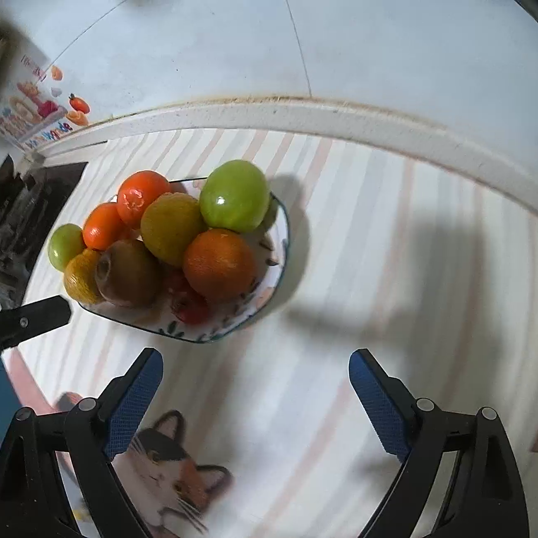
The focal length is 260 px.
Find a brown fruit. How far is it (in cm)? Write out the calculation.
Position in the image: (218, 262)
Edge pixels: (201, 233), (236, 296)
Apparent size = √((236 - 201)² + (296 - 233)²) = 72 px
True size ≈ 5.2 cm
Distance = focal length · true size / apparent size = 260 · 5.2 / 72 = 18.8 cm
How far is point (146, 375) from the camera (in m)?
0.096
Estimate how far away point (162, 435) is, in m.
0.201
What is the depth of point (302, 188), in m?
0.236
